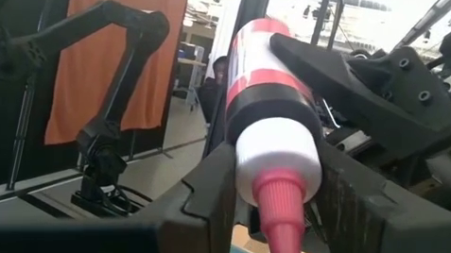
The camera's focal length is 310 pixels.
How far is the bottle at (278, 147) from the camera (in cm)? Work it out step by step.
Real size ≈ 2.5 cm
Edges: (235, 147), (316, 147)
Size in pixels = 316 − 235 = 81 px
Depth = focal length × real size ÷ size in pixels = 310 × 2.5 ÷ 81 = 9.6 cm
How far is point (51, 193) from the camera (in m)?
2.109
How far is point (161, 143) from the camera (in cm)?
345.3
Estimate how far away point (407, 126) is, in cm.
13.0
